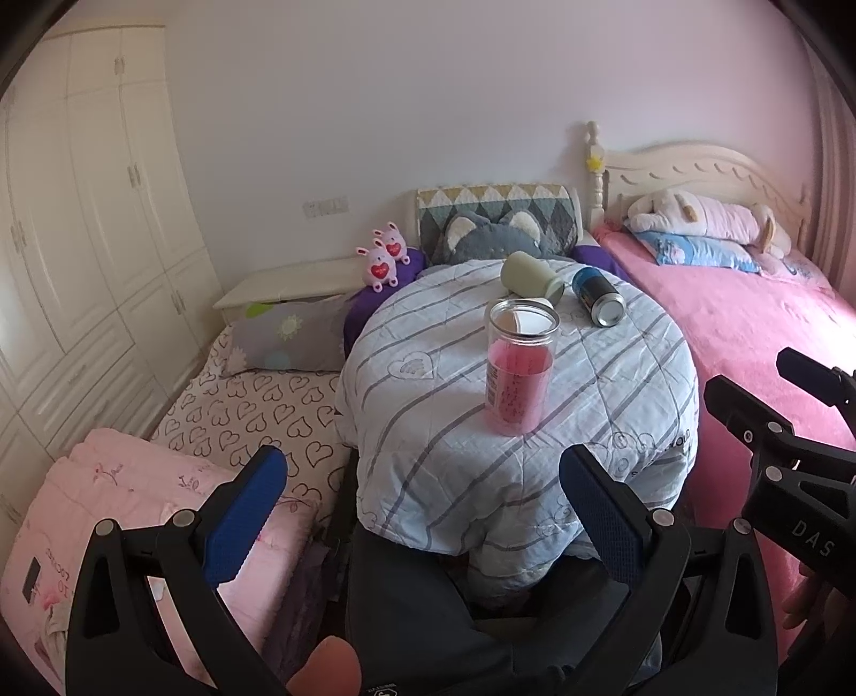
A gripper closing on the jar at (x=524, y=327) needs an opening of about 62 mm.
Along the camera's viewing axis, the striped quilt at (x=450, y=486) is 366 mm out.
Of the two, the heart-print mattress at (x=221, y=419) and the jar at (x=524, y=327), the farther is the heart-print mattress.
